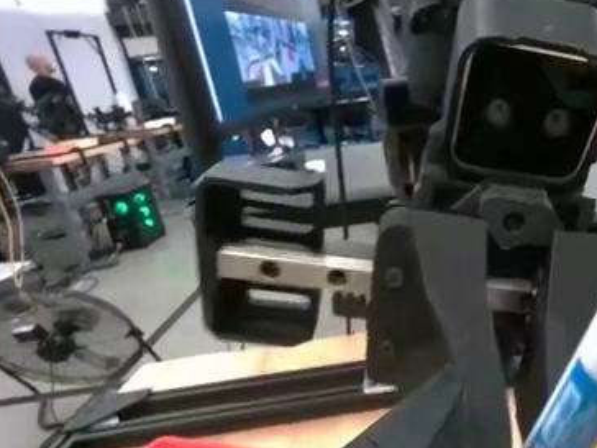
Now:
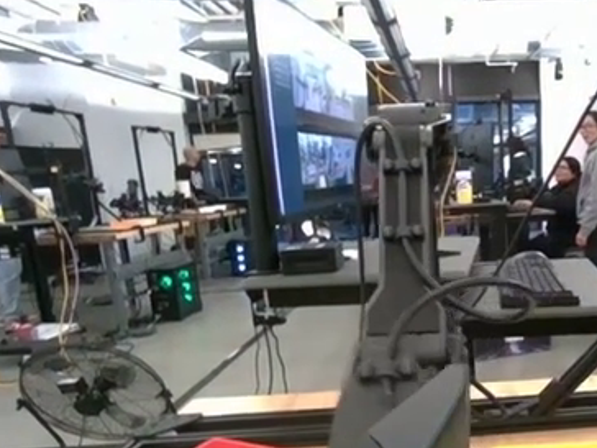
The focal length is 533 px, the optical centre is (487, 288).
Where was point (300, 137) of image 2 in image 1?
[231, 17]
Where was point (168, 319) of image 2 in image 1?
[131, 247]
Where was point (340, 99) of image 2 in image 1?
out of view
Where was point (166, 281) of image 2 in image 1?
[121, 207]
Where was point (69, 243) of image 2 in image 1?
[0, 174]
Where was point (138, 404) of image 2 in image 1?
[109, 345]
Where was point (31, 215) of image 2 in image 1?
out of view
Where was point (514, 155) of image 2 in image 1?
hidden
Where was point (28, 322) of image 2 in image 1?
out of view
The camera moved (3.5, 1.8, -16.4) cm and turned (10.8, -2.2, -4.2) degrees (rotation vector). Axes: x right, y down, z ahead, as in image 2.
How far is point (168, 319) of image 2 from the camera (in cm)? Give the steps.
Match in image 1: (131, 247)
Lens distortion: small
Without the rotation = (131, 247) rotated by (-10.8, 2.2, 4.2) degrees = (160, 323)
Parallax in x = 160 − 168 = -8 px, too small to triangulate
Estimated depth ≈ 437.3 cm
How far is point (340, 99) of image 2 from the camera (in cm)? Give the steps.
Match in image 1: out of view, so can't triangulate
Estimated depth ≈ 134.1 cm
